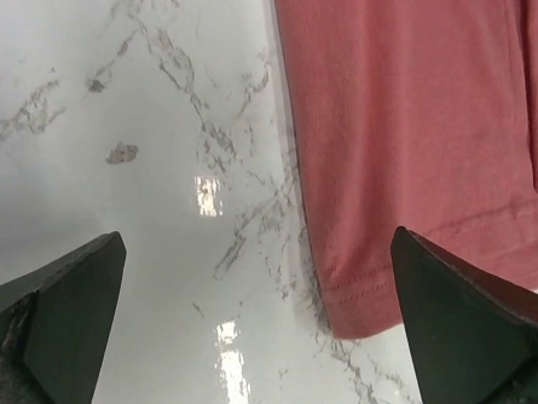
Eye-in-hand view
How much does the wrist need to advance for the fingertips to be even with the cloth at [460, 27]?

11.6cm

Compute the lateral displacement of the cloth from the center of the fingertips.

Right by 9.5cm

